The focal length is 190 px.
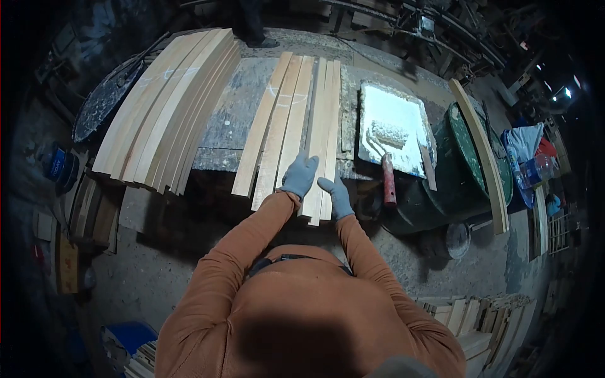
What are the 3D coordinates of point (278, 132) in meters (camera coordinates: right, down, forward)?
(-0.081, -0.164, 0.531)

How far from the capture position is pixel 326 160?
499mm

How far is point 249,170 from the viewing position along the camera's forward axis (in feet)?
1.605

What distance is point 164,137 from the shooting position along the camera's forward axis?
34.6 cm

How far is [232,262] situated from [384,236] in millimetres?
1333

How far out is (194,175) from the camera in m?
1.022

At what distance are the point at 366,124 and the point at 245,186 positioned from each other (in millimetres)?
395

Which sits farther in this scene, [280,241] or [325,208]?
[280,241]

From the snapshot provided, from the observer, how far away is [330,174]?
1.591 ft

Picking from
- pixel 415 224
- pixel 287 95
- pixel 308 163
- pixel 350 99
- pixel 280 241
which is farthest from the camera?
pixel 280 241

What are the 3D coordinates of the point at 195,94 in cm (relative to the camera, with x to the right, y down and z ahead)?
(-31.7, -27.1, 43.1)

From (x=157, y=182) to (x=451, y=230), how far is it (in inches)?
60.49

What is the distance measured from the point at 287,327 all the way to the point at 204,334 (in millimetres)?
85

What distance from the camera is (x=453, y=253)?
1.004 m

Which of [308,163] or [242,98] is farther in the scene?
[242,98]

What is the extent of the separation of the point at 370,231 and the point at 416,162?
0.929 meters

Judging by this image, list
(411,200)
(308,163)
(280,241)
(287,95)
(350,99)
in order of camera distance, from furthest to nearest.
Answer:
(280,241) → (411,200) → (350,99) → (287,95) → (308,163)

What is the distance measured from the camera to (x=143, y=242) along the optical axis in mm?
1155

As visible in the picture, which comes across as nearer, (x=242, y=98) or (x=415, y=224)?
(x=242, y=98)

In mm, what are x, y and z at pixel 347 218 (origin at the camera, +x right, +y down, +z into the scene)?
(94, 66, 440)

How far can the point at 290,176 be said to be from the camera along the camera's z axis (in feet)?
1.379

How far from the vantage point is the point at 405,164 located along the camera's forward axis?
529mm

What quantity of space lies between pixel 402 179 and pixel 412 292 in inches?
50.74
